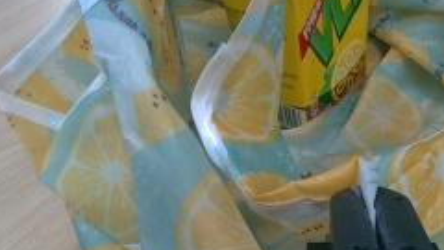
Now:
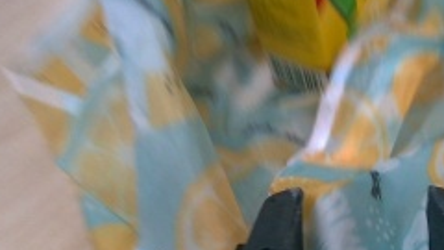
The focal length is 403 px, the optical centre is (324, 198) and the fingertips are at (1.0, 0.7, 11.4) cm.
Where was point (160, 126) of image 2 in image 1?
[151, 142]
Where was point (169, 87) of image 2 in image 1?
[157, 105]
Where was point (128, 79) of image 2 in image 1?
[115, 97]
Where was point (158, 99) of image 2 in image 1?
[147, 116]
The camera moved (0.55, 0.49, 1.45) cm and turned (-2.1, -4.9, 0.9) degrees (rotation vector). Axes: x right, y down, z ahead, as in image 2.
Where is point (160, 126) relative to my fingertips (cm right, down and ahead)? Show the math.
Same point in image 1: (151, 142)
Lens distortion: small
With the camera's turn undone = (151, 142) rotated by (2.1, 4.9, -0.9) degrees = (189, 131)
Disparity in x = 189 − 160 = 29 px
Pixels from centre = 189 − 324 = -135 px
Depth = (focal length × move right − pixels from centre × move ahead) ÷ disparity = (403 × 0.55 − (-135) × 1.45) ÷ 29 = (221.65 − (-195.75)) ÷ 29 = 417.4 ÷ 29 = 14.4 cm
Right of the camera = (x − centre x) × depth ÷ focal length = (160 − 324) × 14.4 ÷ 403 = -5.9 cm
Down from the camera = (y − centre y) × depth ÷ focal length = (126 − 198) × 14.4 ÷ 403 = -2.6 cm
Offset = (right, down, depth) − fingertips = (-5.9, -2.6, 14.4) − (1.0, 0.7, 11.4) = (-6.9, -3.3, 3.0) cm
Between the fingers? no
